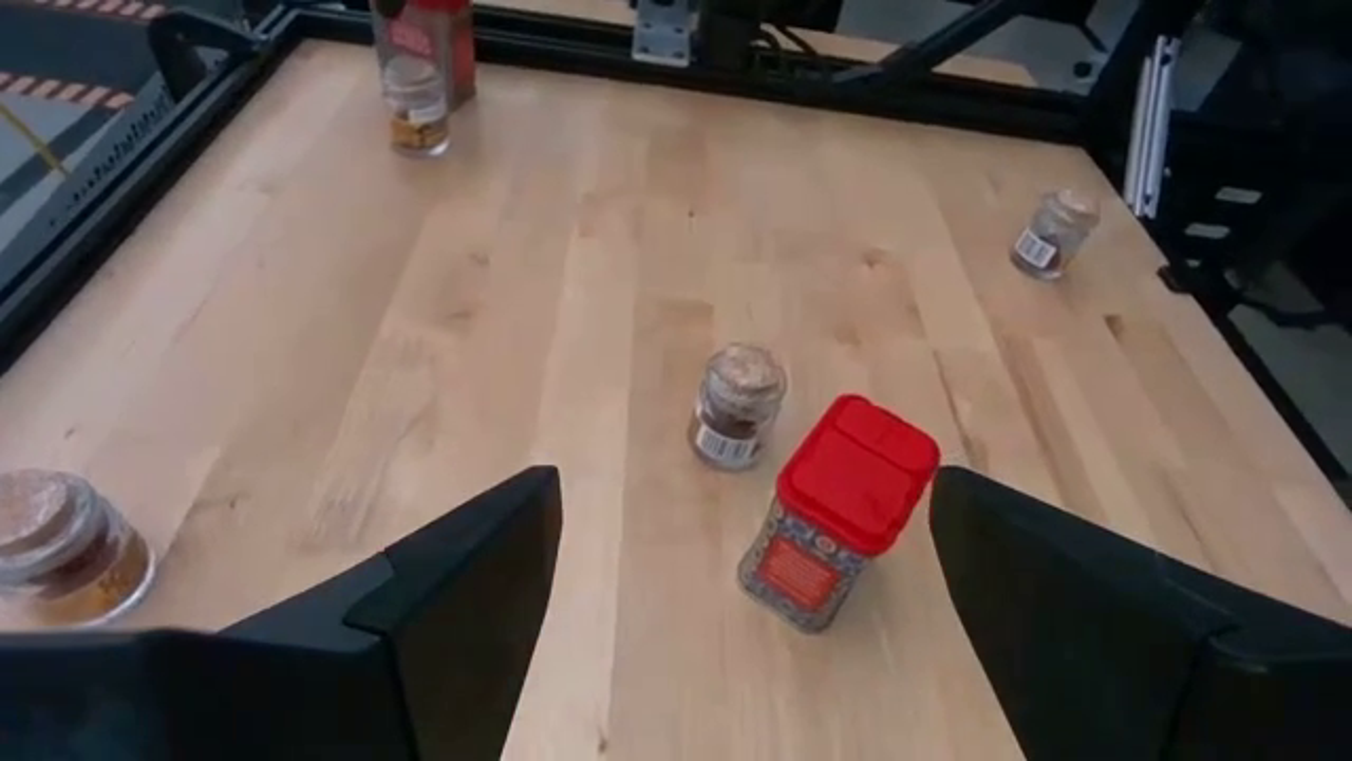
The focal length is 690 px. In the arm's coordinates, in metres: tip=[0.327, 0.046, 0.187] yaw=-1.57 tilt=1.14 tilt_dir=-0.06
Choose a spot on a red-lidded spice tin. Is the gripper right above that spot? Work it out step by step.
Red-lidded spice tin: at (856, 474)
Going straight down, the gripper lands: below the picture
Error right in the picture ≈ 0.069 m
Error up in the picture ≈ 0.094 m
Picture right, in the arm's axes = (cos(yaw), sin(yaw)) = (cos(-1.57), sin(-1.57)) = (0.001, -1.000)
Picture up, in the arm's axes = (-sin(yaw), cos(yaw)) = (1.000, 0.001)
Move = error right * picture right + error up * picture up = 0.069 * (0.001, -1.000) + 0.094 * (1.000, 0.001) = (0.094, -0.069) m
Target = tip + move = (0.327, 0.046) + (0.094, -0.069) = (0.421, -0.023) m
Length of the move = sqrt(0.094^2 + (-0.069)^2) = 0.117 m
Lined up (within 0.02 m)? 0.117 >= 0.02, so no
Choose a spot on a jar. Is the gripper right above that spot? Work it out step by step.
Jar: at (744, 383)
Going straight down, the gripper lands: below the picture
Error right in the picture ≈ 0.034 m
Error up in the picture ≈ 0.158 m
Picture right, in the arm's axes = (cos(yaw), sin(yaw)) = (cos(-1.57), sin(-1.57)) = (0.001, -1.000)
Picture up, in the arm's axes = (-sin(yaw), cos(yaw)) = (1.000, 0.001)
Move = error right * picture right + error up * picture up = 0.034 * (0.001, -1.000) + 0.158 * (1.000, 0.001) = (0.158, -0.034) m
Target = tip + move = (0.327, 0.046) + (0.158, -0.034) = (0.485, 0.012) m
Length of the move = sqrt(0.158^2 + (-0.034)^2) = 0.162 m
Lined up (within 0.02 m)? 0.162 >= 0.02, so no
